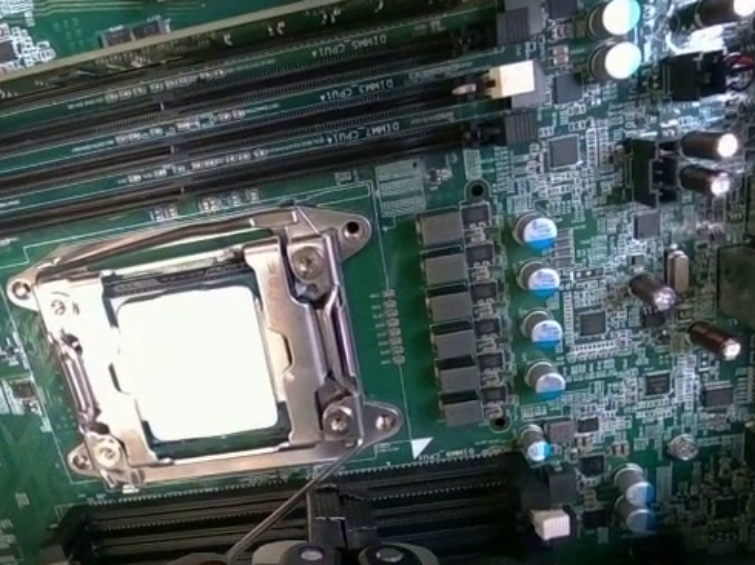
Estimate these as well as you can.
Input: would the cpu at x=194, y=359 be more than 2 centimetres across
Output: Yes
